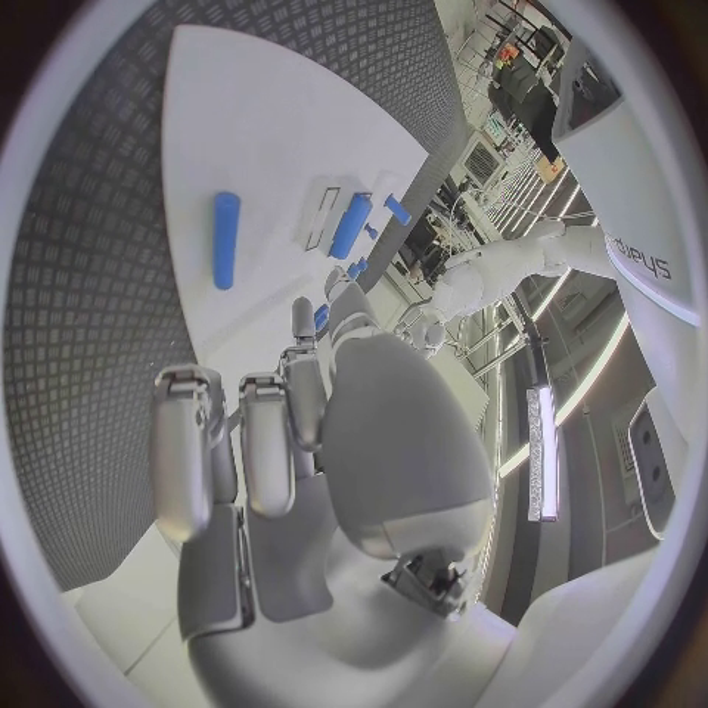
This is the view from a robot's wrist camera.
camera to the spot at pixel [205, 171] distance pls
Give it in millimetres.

68 mm.

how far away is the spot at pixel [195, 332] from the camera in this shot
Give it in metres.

0.136 m.

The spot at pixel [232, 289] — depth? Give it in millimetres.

144 mm.

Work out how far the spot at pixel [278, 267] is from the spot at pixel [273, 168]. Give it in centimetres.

8.5 cm.

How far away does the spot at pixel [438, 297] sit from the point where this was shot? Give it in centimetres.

39.4 cm.

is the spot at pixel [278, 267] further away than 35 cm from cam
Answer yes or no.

No.

